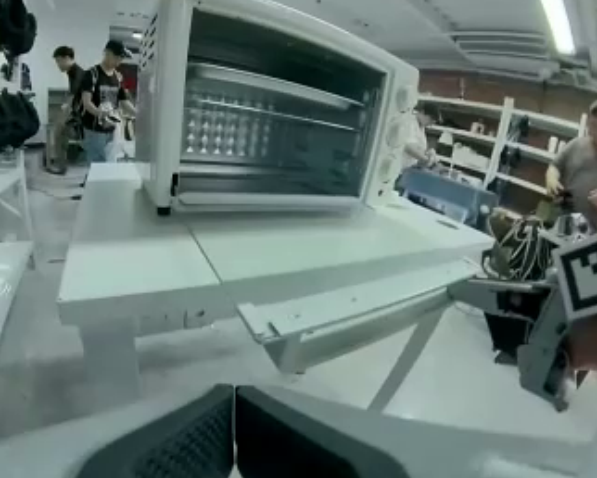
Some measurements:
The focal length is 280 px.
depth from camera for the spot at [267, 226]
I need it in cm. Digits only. 34.7
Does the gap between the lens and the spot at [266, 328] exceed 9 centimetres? yep
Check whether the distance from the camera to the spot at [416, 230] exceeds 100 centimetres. nope
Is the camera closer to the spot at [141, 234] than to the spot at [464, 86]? yep
